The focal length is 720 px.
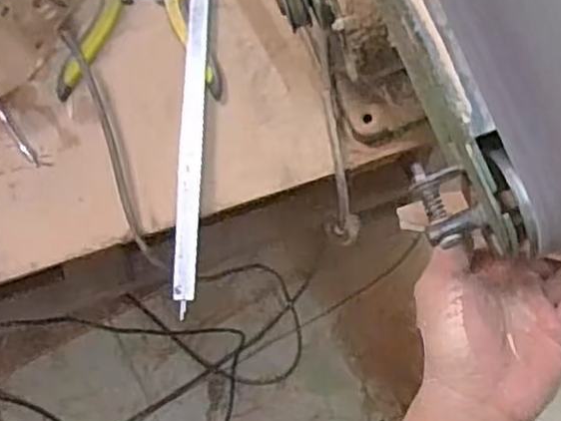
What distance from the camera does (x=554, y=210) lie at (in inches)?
13.01

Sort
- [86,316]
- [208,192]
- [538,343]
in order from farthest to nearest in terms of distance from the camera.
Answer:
[86,316] → [208,192] → [538,343]

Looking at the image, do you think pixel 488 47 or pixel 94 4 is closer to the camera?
pixel 488 47

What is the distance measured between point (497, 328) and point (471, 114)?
122 millimetres

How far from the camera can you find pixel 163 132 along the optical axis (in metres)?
0.638

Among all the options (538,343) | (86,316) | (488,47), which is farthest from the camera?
(86,316)

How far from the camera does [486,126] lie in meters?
0.336

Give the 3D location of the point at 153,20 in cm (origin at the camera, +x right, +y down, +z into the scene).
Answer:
(-10.9, -16.6, 65.7)

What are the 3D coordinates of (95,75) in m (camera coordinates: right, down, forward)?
(-0.157, -0.115, 0.646)

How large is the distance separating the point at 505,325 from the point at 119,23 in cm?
44.0

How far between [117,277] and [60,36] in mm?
656

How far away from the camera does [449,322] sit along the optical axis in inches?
14.68

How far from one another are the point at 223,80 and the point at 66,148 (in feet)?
0.483

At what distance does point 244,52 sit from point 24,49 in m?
0.183

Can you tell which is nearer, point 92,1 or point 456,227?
point 456,227

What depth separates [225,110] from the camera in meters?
0.637

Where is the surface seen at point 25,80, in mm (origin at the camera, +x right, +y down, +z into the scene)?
(-216, -110, 649)

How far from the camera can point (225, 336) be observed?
1.293 meters

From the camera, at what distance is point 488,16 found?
0.344 m

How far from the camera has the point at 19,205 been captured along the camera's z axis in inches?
25.25

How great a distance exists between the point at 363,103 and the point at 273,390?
80.0 centimetres

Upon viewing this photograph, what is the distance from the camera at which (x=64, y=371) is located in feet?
4.328

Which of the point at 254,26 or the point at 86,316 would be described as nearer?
the point at 254,26
